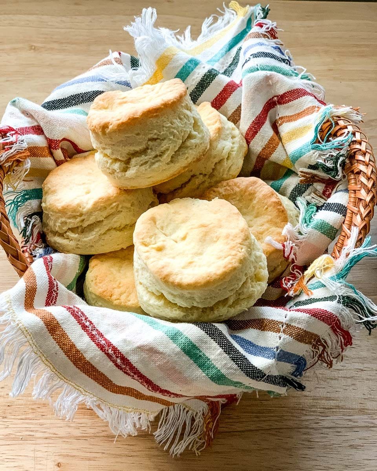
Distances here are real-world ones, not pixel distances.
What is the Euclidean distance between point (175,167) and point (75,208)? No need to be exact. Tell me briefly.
The distance from point (175,167) to point (75,208) is 6 cm.
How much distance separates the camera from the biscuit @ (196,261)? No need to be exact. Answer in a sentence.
From where the picture was taken, the biscuit @ (196,261) is about 40 cm away.
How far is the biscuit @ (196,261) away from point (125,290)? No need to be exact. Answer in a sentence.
The segment joining the biscuit @ (196,261) and point (125,290) has a length of 5 cm.
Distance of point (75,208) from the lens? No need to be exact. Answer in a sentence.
In this image, the depth of point (75,208) is roughly 44 cm.
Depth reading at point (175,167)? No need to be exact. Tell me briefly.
Along the camera's viewing axis, point (175,167) is 43 cm out.
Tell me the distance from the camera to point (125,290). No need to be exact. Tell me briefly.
Point (125,290) has a depth from the camera of 43 cm.
